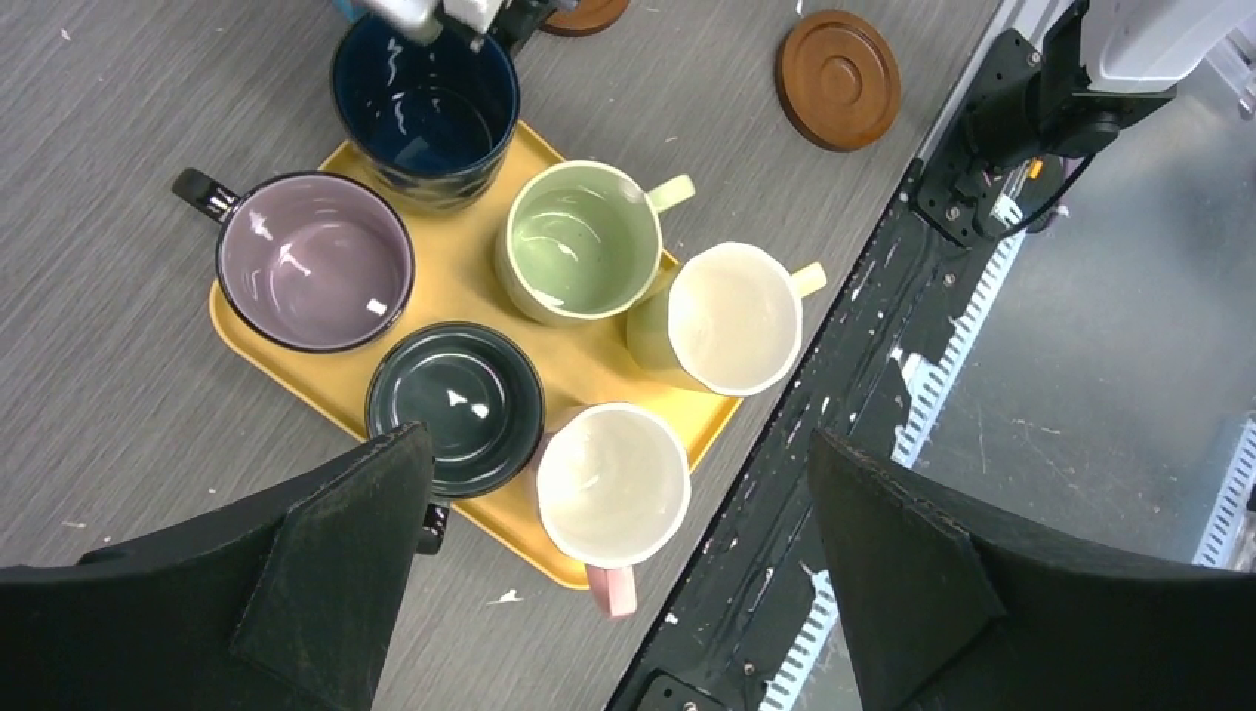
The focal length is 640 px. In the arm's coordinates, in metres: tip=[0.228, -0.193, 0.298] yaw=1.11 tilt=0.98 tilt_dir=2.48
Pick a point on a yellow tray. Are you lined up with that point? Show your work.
Yellow tray: at (590, 374)
Where the gripper would land if lowered vertically: (498, 418)
Offset right in the picture ≈ 0.064 m
Offset up in the picture ≈ 0.029 m
Picture right, in the arm's axes = (cos(yaw), sin(yaw)) = (cos(1.11), sin(1.11)) = (0.445, 0.896)
Picture up, in the arm's axes = (-sin(yaw), cos(yaw)) = (-0.896, 0.445)
Move = offset right × picture right + offset up × picture up = 0.064 × (0.445, 0.896) + 0.029 × (-0.896, 0.445) = (0.002, 0.070) m
New position = tip + move = (0.228, -0.193) + (0.002, 0.070) = (0.230, -0.123) m
Length of the move = √(0.002² + 0.070²) = 0.070 m
Lined up (within 0.02 m)? 0.070 ≥ 0.02, so no
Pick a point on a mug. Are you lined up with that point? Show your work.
Mug: at (578, 251)
Where the gripper would land if lowered vertically: (498, 418)
Offset right in the picture ≈ 0.052 m
Offset up in the picture ≈ 0.113 m
Picture right, in the arm's axes = (cos(yaw), sin(yaw)) = (cos(1.11), sin(1.11)) = (0.445, 0.896)
Picture up, in the arm's axes = (-sin(yaw), cos(yaw)) = (-0.896, 0.445)
Move = offset right × picture right + offset up × picture up = 0.052 × (0.445, 0.896) + 0.113 × (-0.896, 0.445) = (-0.078, 0.097) m
New position = tip + move = (0.228, -0.193) + (-0.078, 0.097) = (0.150, -0.096) m
Length of the move = √((-0.078)² + 0.097²) = 0.124 m
Lined up (within 0.02 m)? 0.124 ≥ 0.02, so no
